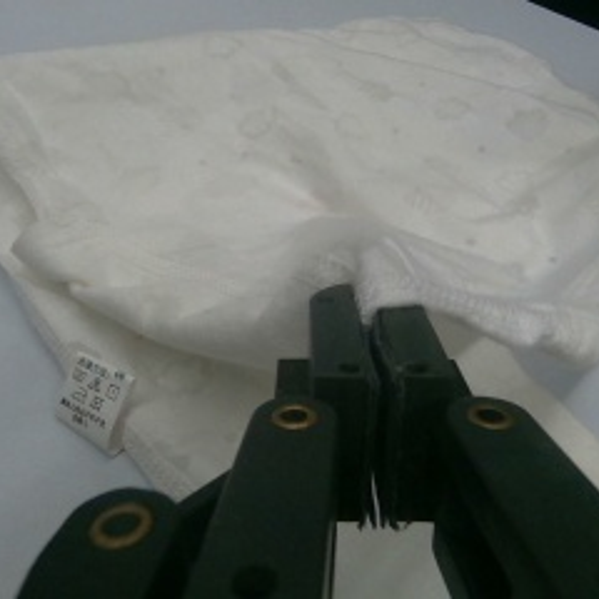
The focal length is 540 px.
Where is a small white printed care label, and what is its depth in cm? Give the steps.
Pixel: (93, 405)
Opposite edges: (85, 434), (112, 370)
Size in the image = √((112 − 85)² + (434 − 370)²) = 69 px
Actual size ≈ 1.7 cm
Depth = focal length × actual size / size in the image = 540 × 1.7 / 69 = 13.3 cm
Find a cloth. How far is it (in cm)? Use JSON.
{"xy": [200, 175], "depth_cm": 19.4}
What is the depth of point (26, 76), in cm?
20.5
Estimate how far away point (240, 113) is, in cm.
21.4
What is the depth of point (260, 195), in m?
0.190
